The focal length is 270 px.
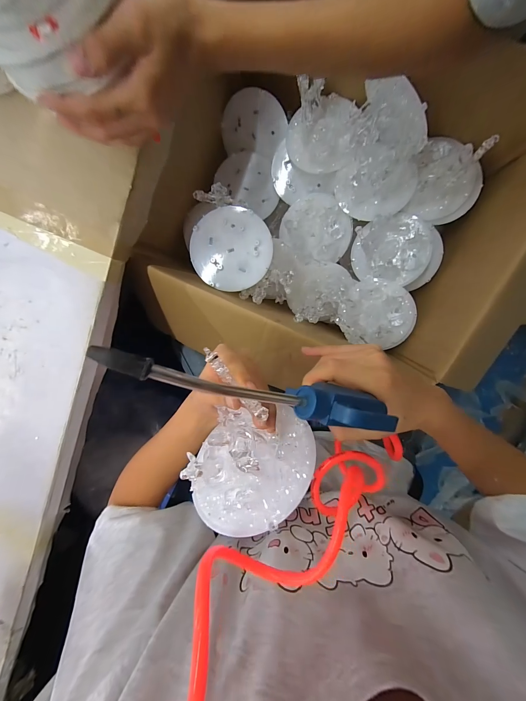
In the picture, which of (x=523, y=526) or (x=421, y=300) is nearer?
(x=523, y=526)

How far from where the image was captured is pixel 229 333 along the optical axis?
1.417 ft

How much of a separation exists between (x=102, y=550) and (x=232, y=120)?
2.233 feet

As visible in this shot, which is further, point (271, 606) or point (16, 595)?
point (16, 595)

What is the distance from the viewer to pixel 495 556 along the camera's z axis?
0.862ft

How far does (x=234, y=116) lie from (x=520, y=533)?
710 millimetres

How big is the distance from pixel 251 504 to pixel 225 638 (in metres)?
0.097

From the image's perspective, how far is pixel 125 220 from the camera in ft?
1.081

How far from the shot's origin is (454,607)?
8.24 inches

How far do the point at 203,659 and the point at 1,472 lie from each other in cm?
45.7

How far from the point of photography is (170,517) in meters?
0.305

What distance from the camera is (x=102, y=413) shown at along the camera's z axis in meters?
0.656

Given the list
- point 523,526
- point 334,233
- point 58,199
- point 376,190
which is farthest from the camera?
point 334,233

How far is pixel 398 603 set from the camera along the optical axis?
22.8 centimetres

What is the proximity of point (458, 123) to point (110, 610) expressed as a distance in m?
0.729

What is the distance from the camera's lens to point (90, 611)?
0.238m

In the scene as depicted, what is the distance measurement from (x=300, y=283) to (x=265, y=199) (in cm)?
18.0

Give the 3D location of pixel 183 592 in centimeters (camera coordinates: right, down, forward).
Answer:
(-6.9, 21.0, 23.3)

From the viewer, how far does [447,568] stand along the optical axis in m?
0.232

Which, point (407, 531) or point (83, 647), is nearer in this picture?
point (83, 647)

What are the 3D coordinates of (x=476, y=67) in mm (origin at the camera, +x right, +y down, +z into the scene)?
(256, -339, 321)

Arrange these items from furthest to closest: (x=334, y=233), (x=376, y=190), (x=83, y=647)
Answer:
(x=334, y=233)
(x=376, y=190)
(x=83, y=647)

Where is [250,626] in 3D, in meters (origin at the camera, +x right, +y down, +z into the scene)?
(-0.010, 0.216, 0.210)
